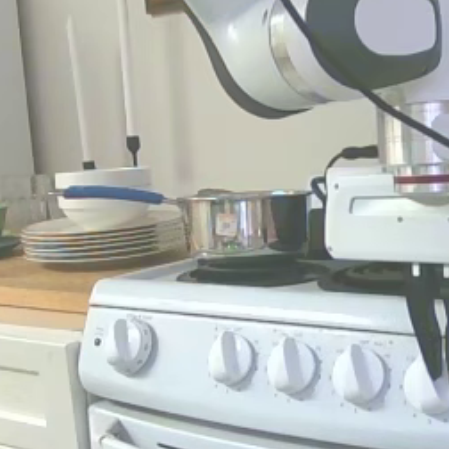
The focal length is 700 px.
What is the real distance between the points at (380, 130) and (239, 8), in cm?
14.4
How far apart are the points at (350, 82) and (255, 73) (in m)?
0.088
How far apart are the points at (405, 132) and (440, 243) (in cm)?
9.2
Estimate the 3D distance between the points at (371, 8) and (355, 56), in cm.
3.3
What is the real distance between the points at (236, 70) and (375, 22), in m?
0.130
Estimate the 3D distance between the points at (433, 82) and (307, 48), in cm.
10.7
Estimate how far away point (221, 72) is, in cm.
55.8
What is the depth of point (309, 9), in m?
0.456
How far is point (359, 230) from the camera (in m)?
0.595
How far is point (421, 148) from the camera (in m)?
0.525
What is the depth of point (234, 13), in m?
0.540
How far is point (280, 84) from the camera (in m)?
0.510
